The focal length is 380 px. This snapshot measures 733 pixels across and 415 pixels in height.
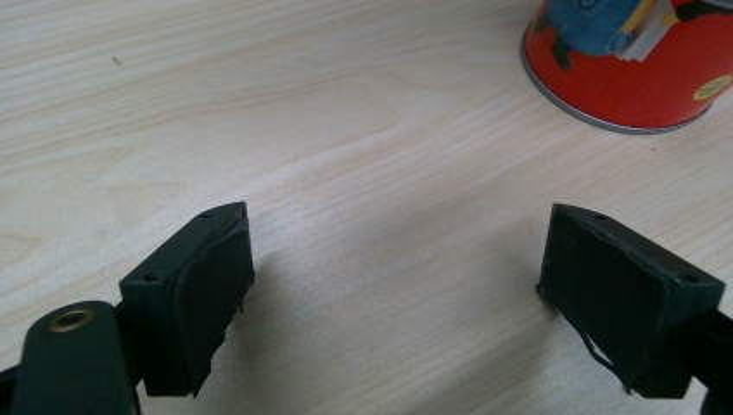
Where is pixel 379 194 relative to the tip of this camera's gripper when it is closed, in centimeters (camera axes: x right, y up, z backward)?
(-0.6, 1.2, -0.3)

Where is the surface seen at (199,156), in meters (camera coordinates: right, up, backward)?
(-0.055, 0.017, -0.123)

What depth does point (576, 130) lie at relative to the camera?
129mm

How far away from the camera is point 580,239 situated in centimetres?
7.7

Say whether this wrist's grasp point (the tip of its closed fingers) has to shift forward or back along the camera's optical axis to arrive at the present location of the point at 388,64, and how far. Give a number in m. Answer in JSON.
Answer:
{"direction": "forward", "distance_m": 0.029}

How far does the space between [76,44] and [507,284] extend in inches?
7.16

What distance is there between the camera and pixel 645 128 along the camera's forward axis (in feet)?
0.410

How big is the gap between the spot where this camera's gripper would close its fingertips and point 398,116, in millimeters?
43

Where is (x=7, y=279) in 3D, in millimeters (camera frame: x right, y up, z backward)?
(-99, -20, -103)

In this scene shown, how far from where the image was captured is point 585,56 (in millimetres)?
116

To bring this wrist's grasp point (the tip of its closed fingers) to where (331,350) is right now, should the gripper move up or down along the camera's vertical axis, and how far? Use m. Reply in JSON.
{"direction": "down", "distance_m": 0.028}

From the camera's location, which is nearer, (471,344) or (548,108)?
(471,344)

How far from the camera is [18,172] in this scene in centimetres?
11.9

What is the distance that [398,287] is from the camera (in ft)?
0.336

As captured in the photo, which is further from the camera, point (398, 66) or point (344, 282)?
point (398, 66)

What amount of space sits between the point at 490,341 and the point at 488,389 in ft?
0.038

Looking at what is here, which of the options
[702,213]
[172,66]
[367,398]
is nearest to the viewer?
[367,398]

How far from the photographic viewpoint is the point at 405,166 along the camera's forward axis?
121mm

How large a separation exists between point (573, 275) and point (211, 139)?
0.371 feet

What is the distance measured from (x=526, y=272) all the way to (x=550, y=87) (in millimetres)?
70

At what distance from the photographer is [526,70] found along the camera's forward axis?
0.465ft

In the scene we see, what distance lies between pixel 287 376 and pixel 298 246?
3.4 cm

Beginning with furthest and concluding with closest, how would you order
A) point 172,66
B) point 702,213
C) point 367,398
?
point 172,66 > point 702,213 > point 367,398

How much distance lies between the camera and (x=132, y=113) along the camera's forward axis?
5.16 inches

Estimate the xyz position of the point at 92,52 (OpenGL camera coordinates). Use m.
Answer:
(-0.107, 0.061, -0.146)

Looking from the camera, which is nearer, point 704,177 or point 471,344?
point 471,344
